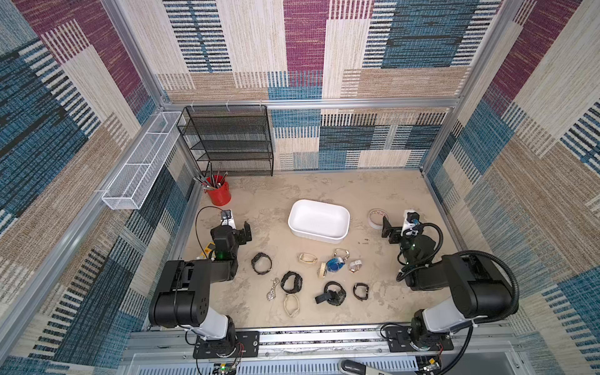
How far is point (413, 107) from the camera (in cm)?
100.9
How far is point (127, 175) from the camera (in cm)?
72.5
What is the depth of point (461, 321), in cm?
53.3
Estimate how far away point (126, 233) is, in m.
0.760
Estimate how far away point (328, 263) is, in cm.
86.8
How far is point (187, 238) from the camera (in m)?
1.004
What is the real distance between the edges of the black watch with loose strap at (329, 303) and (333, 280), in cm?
8.1
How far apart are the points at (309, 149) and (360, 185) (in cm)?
31.3
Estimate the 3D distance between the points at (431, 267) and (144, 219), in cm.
94.5
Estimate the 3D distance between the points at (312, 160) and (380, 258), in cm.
58.0
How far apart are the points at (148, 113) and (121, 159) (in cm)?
24.7
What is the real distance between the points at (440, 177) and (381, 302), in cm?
67.7
